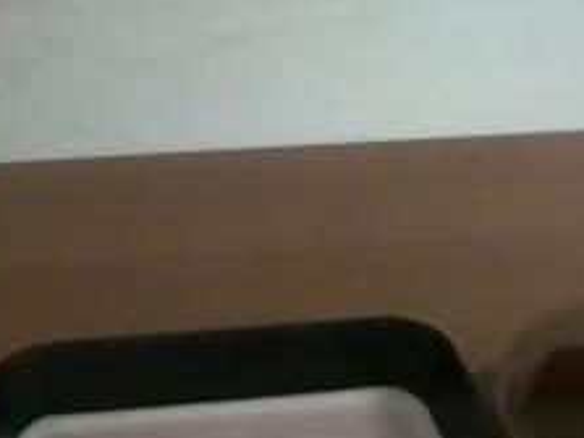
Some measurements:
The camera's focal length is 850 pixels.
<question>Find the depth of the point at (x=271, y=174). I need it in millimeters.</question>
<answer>595 mm</answer>
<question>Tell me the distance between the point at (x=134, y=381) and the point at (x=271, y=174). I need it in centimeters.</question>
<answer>26.8 cm</answer>
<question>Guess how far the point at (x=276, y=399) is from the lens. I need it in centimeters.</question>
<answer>36.3 cm</answer>
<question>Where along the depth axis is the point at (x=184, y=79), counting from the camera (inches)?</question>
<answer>23.7 in</answer>
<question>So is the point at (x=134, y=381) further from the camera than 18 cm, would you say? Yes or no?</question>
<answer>yes</answer>
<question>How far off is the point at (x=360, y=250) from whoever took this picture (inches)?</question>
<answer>19.8 in</answer>
